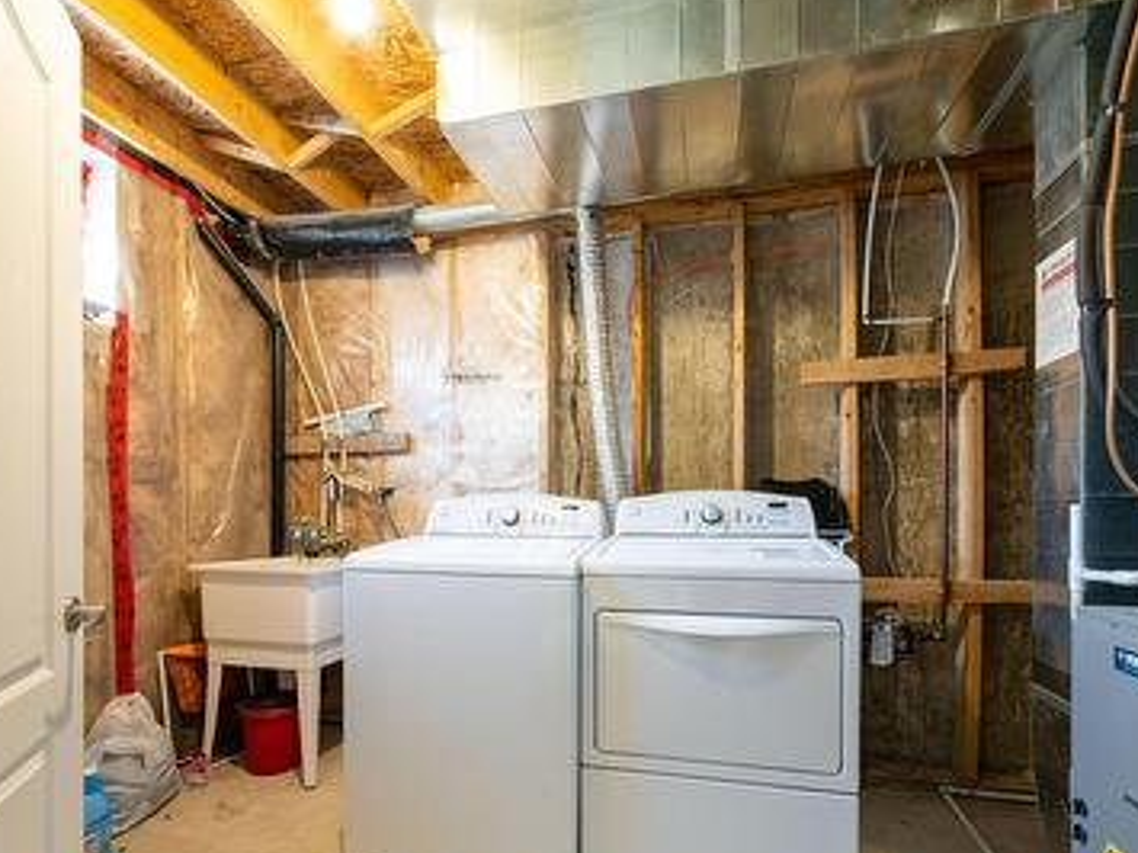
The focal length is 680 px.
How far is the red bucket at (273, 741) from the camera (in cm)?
268.6
